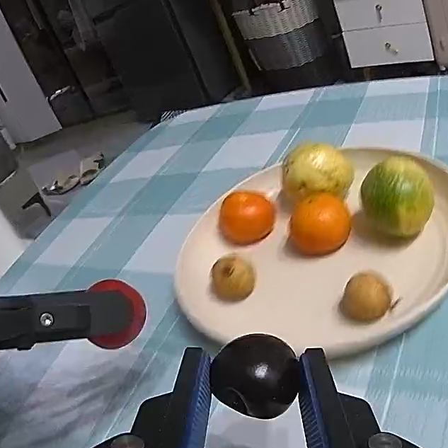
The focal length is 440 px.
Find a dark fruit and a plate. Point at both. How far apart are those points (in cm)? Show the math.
Dark fruit: at (253, 376), depth ≈ 11.5 cm
Plate: at (293, 303), depth ≈ 26.4 cm
Gap in the image plane ≈ 2.5 cm
Depth gap = 26.4 - 11.5 = 14.9 cm
Straight-line distance = sqrt(gap in the image plane^2 + depth gap^2) = sqrt(2.5^2 + 14.9^2) = 15.1 cm
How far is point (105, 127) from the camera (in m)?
2.563
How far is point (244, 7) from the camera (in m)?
1.876
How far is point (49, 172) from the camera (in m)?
2.310
